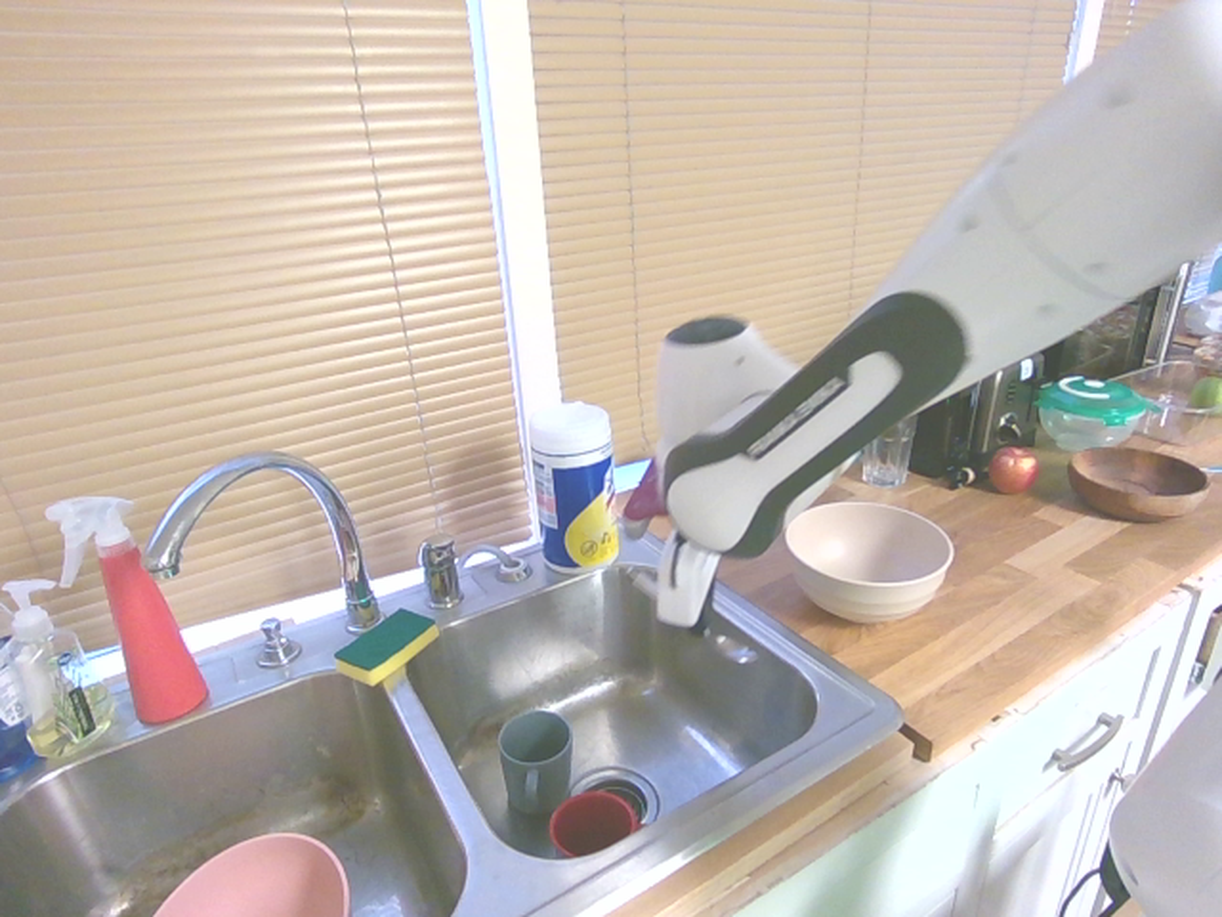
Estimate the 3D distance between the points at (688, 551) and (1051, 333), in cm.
33.9
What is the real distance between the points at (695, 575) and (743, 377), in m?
0.184
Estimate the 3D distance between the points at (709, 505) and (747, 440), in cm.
5.8
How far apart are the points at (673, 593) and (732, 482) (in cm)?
18.2
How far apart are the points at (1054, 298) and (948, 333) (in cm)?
5.7
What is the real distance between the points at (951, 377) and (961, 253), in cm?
6.9
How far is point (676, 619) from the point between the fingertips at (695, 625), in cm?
14.8
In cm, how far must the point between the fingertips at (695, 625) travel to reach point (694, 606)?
14.9
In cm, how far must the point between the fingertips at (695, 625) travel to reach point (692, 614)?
15.0
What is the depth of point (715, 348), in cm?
60.9
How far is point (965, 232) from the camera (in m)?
0.424
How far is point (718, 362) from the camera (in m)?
0.609
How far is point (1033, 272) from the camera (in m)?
0.406
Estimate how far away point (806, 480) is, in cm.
50.0
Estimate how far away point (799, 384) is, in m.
0.482
